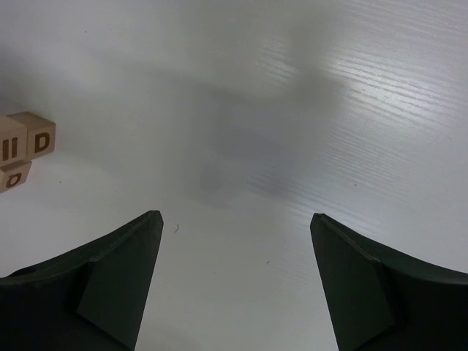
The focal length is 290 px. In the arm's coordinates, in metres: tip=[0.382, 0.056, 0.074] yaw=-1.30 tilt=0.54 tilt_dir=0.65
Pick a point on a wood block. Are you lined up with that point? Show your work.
Wood block: at (41, 129)
Spot straight below the gripper: (259, 167)
Error right in the image ≈ -0.188 m
Error up in the image ≈ 0.027 m
Image right, in the arm's axes = (cos(yaw), sin(yaw)) = (cos(-1.30), sin(-1.30)) = (0.267, -0.964)
Image up, in the arm's axes = (-sin(yaw), cos(yaw)) = (0.964, 0.267)
Move = error right · image right + error up · image up = -0.188 · (0.267, -0.964) + 0.027 · (0.964, 0.267) = (-0.024, 0.188) m
Target = tip + move = (0.382, 0.056) + (-0.024, 0.188) = (0.358, 0.244) m
Length of the move = √((-0.024)² + 0.188²) = 0.190 m
Lined up (within 0.02 m)? 0.190 ≥ 0.02, so no
